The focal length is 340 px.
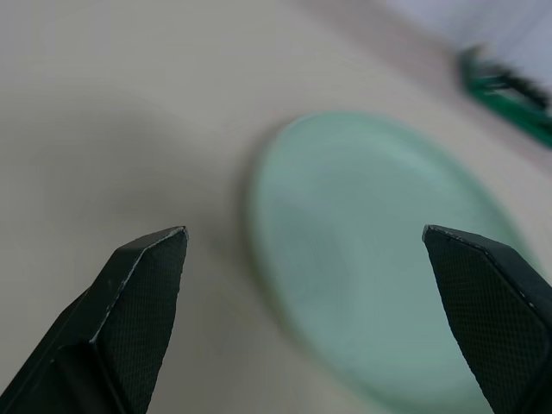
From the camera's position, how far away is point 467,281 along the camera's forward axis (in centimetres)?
8.0

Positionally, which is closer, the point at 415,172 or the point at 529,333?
the point at 529,333

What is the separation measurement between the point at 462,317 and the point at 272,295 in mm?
88

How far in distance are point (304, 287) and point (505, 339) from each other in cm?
10.5

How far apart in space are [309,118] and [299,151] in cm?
4.1

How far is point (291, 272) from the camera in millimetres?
167

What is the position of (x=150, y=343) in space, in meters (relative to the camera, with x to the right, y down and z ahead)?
(-0.027, 0.029, 0.073)

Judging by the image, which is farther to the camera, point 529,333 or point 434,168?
point 434,168

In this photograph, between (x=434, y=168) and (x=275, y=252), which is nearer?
(x=275, y=252)

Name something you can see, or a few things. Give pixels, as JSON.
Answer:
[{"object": "green plate", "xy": [389, 275]}]

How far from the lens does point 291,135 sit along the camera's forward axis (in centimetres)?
23.1

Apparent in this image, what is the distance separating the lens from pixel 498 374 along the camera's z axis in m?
0.068

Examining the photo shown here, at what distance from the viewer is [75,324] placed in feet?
0.191

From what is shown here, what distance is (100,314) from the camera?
2.33 inches

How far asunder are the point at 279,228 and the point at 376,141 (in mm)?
137

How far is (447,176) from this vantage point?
284mm

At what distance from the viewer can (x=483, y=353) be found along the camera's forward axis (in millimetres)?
73

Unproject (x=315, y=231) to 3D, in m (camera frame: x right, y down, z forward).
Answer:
(0.022, 0.013, 0.190)
